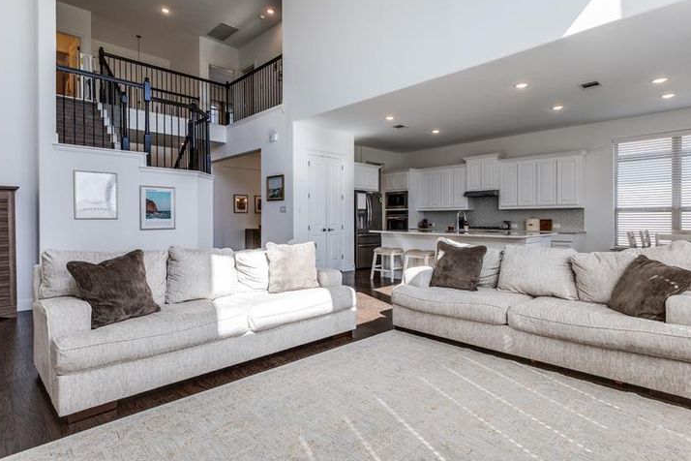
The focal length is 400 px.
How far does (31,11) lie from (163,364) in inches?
224

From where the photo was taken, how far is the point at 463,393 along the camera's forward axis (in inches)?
100

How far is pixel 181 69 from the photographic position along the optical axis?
10.6 metres

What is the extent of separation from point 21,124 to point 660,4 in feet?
23.7

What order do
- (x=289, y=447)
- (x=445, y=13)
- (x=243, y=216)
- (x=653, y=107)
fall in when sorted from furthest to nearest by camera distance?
(x=243, y=216) > (x=653, y=107) > (x=445, y=13) > (x=289, y=447)

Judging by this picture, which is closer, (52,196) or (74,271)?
(74,271)

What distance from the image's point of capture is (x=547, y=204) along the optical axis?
294 inches

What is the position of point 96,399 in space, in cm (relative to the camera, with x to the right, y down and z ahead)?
(-144, 98, 233)

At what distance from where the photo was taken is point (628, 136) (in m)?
6.72

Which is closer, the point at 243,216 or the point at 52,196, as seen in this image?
the point at 52,196

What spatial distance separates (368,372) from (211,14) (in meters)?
8.78

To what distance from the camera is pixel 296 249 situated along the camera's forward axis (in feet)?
12.5

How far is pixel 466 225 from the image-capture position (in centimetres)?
844

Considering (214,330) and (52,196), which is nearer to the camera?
(214,330)

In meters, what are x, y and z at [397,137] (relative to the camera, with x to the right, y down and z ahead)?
(1.09, -1.98, 8.37)

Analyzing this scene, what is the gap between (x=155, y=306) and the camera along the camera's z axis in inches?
114

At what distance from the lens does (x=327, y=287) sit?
12.5ft

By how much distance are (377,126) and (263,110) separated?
235cm

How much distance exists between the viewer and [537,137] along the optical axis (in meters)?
7.87

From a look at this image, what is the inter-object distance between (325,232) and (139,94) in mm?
5085

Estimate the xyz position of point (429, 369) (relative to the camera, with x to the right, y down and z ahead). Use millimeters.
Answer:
(617, 1022, 2942)

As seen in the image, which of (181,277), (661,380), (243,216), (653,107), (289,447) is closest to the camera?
(289,447)

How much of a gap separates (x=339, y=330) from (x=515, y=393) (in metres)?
1.60
